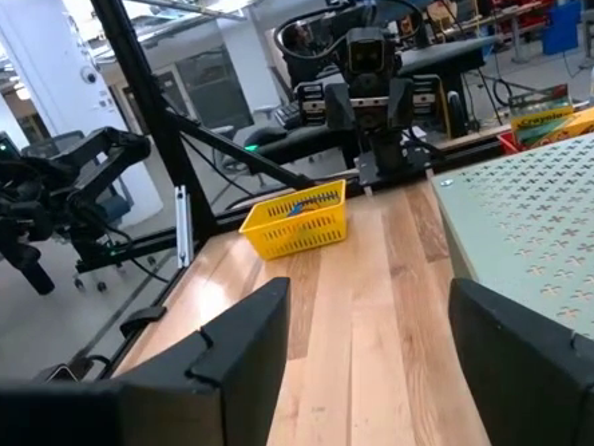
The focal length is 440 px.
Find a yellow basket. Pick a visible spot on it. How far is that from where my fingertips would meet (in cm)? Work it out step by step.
Where the fingertips would meet: at (372, 295), depth ≈ 10.9 cm
Yellow basket: at (280, 232), depth ≈ 60.2 cm
Ahead = object depth − fingertip depth = 60.2 − 10.9 = 49.3 cm
Right of the fingertips ≈ -7.9 cm
Down from the fingertips ≈ -0.4 cm
Total distance = √(ahead² + right² + down²) = √(49.3² + (-7.9)² + (-0.4)²) = 49.9 cm
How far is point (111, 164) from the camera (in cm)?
87.4
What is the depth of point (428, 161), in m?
0.729
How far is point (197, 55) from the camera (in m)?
4.030
